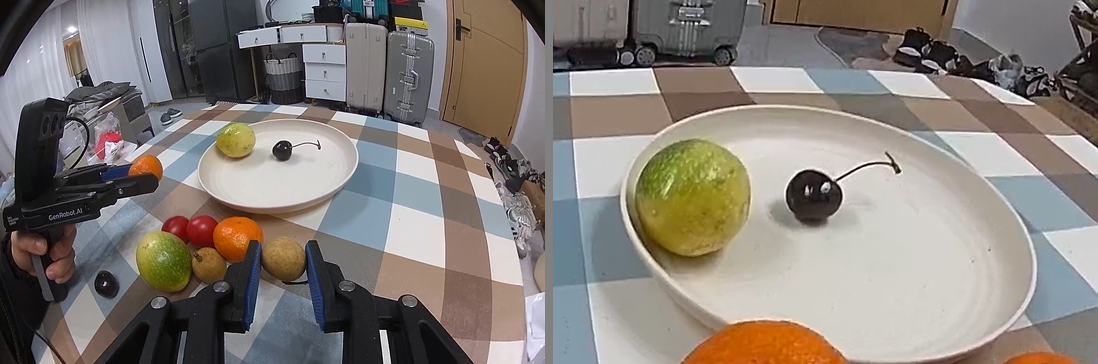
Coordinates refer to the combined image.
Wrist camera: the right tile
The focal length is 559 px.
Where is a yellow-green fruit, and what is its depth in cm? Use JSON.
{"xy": [693, 197], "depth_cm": 21.3}
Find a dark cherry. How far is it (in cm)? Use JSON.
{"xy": [815, 197], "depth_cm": 26.8}
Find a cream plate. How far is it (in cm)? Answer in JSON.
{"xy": [872, 301], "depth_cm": 24.4}
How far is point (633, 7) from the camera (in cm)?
155.6
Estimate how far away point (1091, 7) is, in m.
1.38
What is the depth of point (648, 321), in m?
0.22
